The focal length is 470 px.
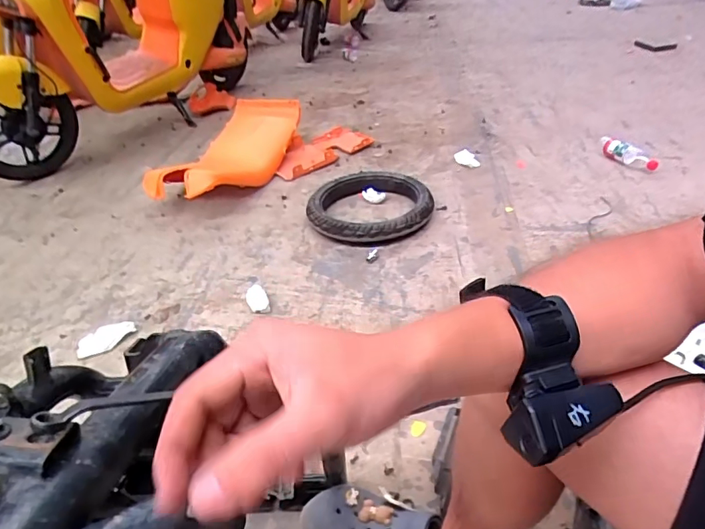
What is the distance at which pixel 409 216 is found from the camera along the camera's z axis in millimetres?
1260

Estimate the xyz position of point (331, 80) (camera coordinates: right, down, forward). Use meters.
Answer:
(-0.104, -0.972, 2.512)

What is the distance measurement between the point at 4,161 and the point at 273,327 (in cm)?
192.0

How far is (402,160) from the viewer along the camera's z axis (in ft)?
5.546

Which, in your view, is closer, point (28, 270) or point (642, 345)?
point (642, 345)

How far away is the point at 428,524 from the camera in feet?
1.914

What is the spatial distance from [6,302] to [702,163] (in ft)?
6.801

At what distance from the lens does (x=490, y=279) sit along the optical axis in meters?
1.128

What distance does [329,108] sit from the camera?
2.122m

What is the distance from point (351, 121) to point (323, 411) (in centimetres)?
197.6

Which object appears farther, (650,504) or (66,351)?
(66,351)

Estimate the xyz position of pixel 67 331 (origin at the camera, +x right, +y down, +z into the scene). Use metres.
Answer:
(-0.636, 0.149, 1.102)

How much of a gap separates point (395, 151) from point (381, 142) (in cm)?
8.3

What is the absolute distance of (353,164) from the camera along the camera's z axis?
5.498 ft

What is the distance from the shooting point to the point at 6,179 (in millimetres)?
1719

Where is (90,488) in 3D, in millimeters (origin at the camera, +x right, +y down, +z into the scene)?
(-145, 124, 271)

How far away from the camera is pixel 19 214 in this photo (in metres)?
1.571

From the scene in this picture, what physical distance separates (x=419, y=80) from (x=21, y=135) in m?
1.765

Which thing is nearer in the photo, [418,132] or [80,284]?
[80,284]

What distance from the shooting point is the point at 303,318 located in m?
1.072

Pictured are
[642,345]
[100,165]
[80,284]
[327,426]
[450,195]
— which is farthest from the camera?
[100,165]

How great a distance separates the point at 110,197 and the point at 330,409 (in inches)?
62.89

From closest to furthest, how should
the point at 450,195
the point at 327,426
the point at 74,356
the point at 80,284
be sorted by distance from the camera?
the point at 327,426, the point at 74,356, the point at 80,284, the point at 450,195
